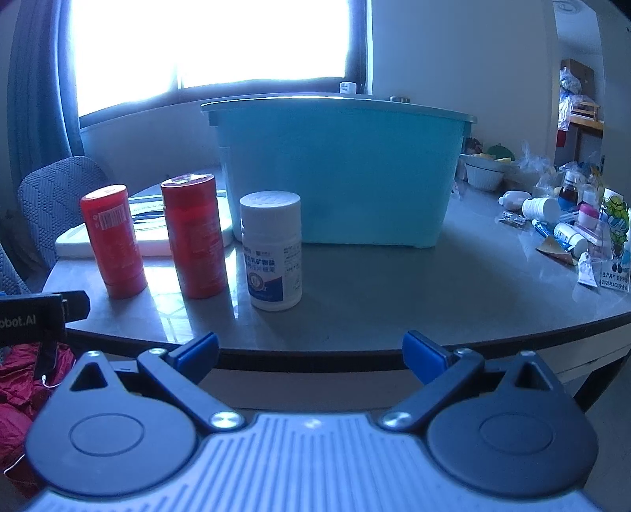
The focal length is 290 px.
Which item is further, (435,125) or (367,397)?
(435,125)

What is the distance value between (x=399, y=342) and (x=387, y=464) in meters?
0.18

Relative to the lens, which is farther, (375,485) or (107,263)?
(107,263)

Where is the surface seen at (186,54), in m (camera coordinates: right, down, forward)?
(-0.500, -0.827, 0.858)

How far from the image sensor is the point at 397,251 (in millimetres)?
343

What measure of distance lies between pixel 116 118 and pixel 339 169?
3.487 ft

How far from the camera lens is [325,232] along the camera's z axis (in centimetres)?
33.8

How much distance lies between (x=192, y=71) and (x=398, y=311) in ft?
3.85

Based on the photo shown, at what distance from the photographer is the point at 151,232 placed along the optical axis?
1.194ft

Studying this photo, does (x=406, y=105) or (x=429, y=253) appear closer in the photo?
(x=406, y=105)

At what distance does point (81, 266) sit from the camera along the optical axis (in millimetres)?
304

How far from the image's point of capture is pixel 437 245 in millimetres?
364

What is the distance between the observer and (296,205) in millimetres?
212

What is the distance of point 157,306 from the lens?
0.24 m

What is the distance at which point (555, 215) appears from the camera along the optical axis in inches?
15.63

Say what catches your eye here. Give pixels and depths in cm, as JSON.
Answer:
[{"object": "table", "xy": [394, 299], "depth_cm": 25.8}, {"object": "white bottle", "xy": [272, 250], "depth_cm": 21.6}, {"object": "bin", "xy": [339, 169], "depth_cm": 29.6}]

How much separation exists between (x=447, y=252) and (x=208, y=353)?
12.70 inches

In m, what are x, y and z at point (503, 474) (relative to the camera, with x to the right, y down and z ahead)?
(0.032, 0.036, 0.032)
